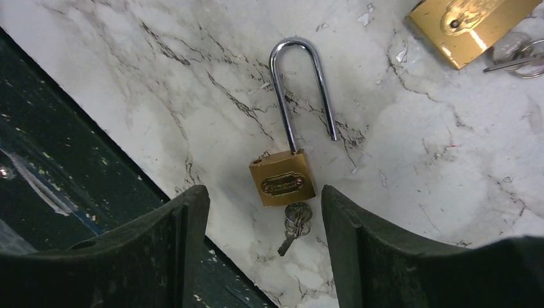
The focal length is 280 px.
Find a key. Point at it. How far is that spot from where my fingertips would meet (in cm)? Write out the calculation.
Where the fingertips would meet: at (263, 191), depth ~ 14.9 cm
Key: at (294, 224), depth ~ 16.7 cm
Ahead = object depth - fingertip depth = 16.7 - 14.9 = 1.8 cm
Right of the fingertips ~ 1.8 cm
Down from the fingertips ~ 2.2 cm
Straight-line distance = sqrt(ahead**2 + right**2 + down**2) = sqrt(1.8**2 + 1.8**2 + 2.2**2) = 3.4 cm
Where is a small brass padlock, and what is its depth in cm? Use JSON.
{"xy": [282, 184], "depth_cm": 14.4}
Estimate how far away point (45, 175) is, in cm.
18.7
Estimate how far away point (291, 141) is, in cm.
14.5
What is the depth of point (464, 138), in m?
0.132
